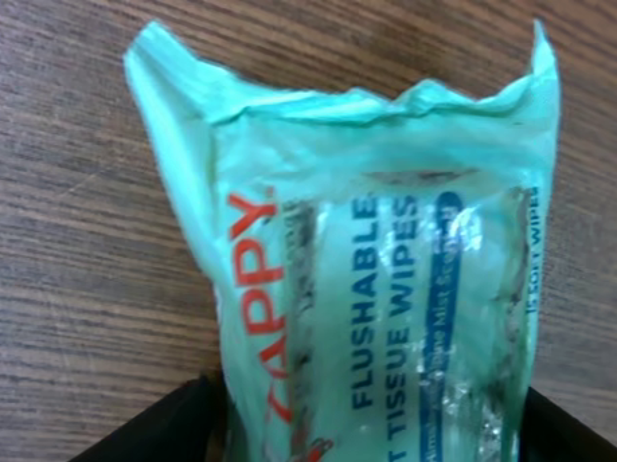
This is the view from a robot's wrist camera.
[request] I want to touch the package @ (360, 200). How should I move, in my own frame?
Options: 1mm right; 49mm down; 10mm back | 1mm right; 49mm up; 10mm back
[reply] 1mm right; 49mm up; 10mm back
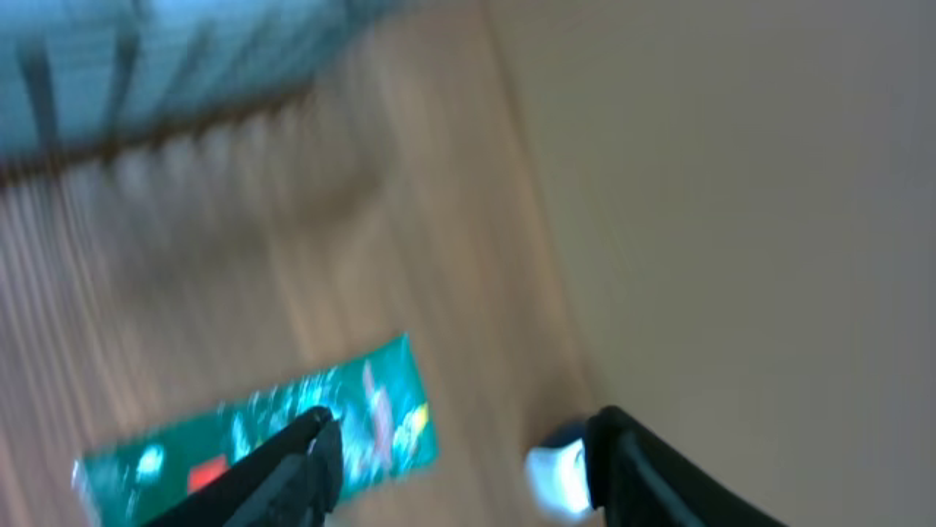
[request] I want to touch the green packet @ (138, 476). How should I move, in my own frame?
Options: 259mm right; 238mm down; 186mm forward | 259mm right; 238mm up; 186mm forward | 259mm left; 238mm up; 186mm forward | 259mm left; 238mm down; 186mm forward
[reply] 259mm left; 238mm down; 186mm forward
